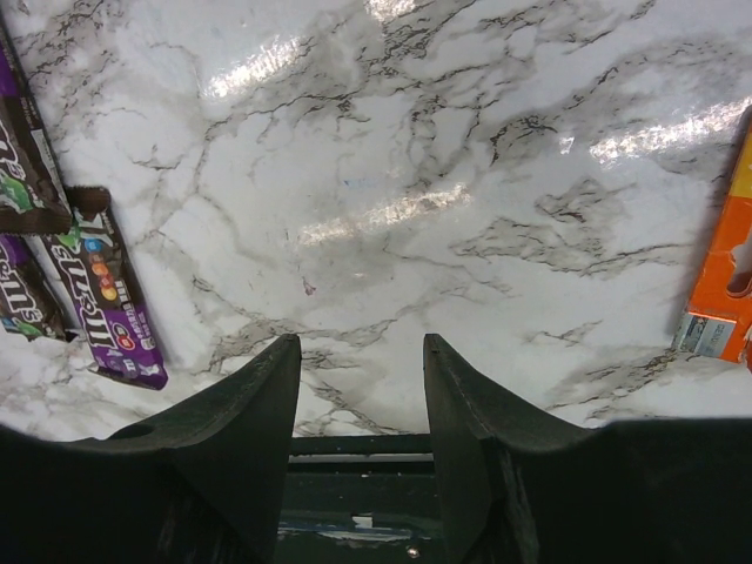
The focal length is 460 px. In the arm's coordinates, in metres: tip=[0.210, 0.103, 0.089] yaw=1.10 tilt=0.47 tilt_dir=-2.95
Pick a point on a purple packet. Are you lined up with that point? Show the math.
Purple packet: pixel (29, 310)
Spot straight below the gripper: (416, 248)
Error right in the picture: about -0.255 m
Error up in the picture: about -0.068 m
Picture right, in the arm's axes = (cos(yaw), sin(yaw)) = (cos(1.10), sin(1.10)) = (0.454, 0.891)
Picture up, in the arm's axes = (-sin(yaw), cos(yaw)) = (-0.891, 0.454)
Move = error right * picture right + error up * picture up = -0.255 * (0.454, 0.891) + (-0.068) * (-0.891, 0.454) = (-0.055, -0.258) m
Target = tip + move = (0.210, 0.103) + (-0.055, -0.258) = (0.155, -0.155) m
Distance to move = sqrt((-0.055)^2 + (-0.258)^2) = 0.264 m
Lined up (within 0.02 m)? 0.264 >= 0.02, so no
